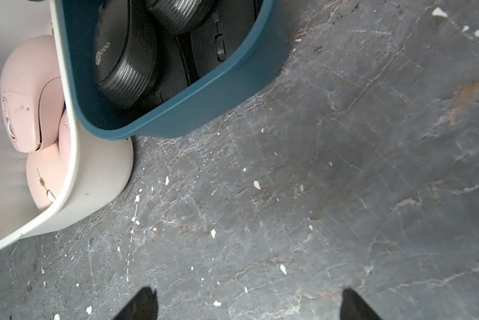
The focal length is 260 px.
[request] State the distance between the gripper fingertips and the teal bin @ 262,65.
(a) 39.4 centimetres
(b) 21.7 centimetres
(c) 12.0 centimetres
[reply] c
[request] State the distance between the gripper fingertips and the white bin @ 5,218.
(a) 6.6 centimetres
(b) 13.7 centimetres
(c) 59.1 centimetres
(d) 28.4 centimetres
[reply] d
[request] State the distance between the gripper fingertips and the black mouse @ 126,46.
(a) 4.0 centimetres
(b) 16.3 centimetres
(c) 8.0 centimetres
[reply] b
